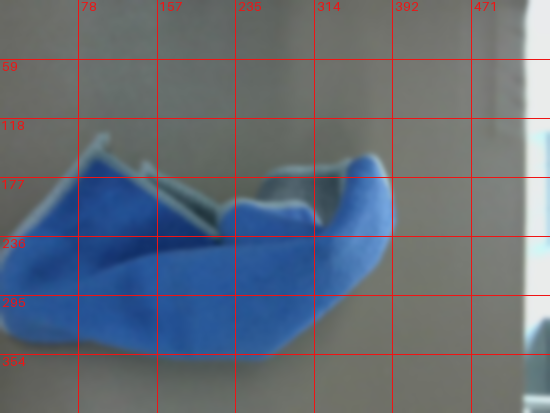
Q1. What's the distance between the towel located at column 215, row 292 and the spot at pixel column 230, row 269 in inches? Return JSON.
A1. {"value_in": 0.5}

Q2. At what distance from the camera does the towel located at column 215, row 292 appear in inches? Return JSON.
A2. {"value_in": 6.8}

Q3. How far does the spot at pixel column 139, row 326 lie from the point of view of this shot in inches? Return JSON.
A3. {"value_in": 7.1}

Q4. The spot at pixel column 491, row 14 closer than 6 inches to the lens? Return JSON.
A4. {"value": false}

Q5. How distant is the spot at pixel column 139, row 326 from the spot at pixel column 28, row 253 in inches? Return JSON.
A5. {"value_in": 2.9}

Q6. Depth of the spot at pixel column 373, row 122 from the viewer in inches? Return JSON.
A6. {"value_in": 11.0}

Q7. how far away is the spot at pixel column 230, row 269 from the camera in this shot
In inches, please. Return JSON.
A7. {"value_in": 6.8}

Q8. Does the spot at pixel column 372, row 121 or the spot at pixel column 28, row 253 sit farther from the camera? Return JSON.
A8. {"value": "spot at pixel column 372, row 121"}

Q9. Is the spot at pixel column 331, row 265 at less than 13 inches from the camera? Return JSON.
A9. {"value": true}

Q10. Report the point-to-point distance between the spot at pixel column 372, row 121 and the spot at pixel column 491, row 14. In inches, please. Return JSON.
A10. {"value_in": 5.7}

